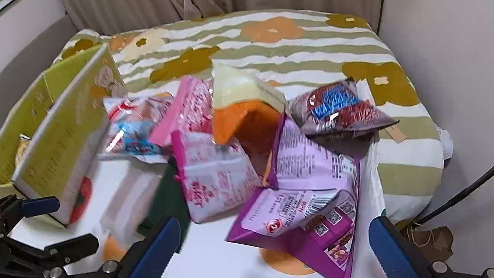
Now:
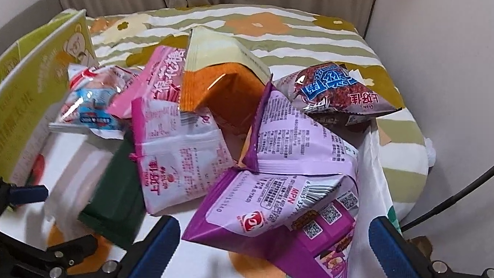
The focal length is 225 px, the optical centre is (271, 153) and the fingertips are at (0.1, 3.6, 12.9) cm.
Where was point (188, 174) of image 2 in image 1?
[224, 190]
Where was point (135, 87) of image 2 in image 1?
[170, 117]
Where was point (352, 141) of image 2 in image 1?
[356, 153]
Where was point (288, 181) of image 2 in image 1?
[299, 195]
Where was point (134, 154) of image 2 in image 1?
[178, 176]
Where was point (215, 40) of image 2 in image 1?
[236, 77]
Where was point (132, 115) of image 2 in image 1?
[173, 144]
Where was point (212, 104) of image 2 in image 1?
[238, 133]
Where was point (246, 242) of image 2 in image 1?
[271, 240]
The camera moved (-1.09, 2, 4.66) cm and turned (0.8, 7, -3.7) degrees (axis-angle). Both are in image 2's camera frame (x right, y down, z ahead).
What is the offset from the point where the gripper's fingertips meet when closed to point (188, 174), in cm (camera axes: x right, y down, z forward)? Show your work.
Match in image 1: (224, 190)
Lens distortion: small
Corrected for the turn = (224, 190) rotated by (-0.8, -7, 3.7) degrees = (192, 190)
Disparity in y = 190 - 174 = 16 px
Pixels from centre = 190 - 153 = 37 px
Depth = (focal length × move down - pixels from centre × move ahead) / disparity = (225 × 2 - 37 × 4.66) / 16 = (450 - 172.42) / 16 = 277.58 / 16 = 17.3 cm
Right of the camera ≈ -6.8 cm
Down from the camera ≈ 1.7 cm
From the fingertips = (right, down, depth) - fingertips = (-6.8, 1.7, 17.3) - (0.1, 3.6, 12.9) = (-6.9, -1.9, 4.4) cm
Between the fingers? no
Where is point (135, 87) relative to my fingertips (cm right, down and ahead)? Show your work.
Match in image 1: (170, 117)
Lens distortion: too large to triangulate
Depth by eye ≈ 20.2 cm
Right of the camera ≈ -14.6 cm
Down from the camera ≈ -7.1 cm
From the fingertips = (right, down, depth) - fingertips = (-14.6, -7.1, 20.2) - (0.1, 3.6, 12.9) = (-14.7, -10.7, 7.3) cm
Between the fingers? no
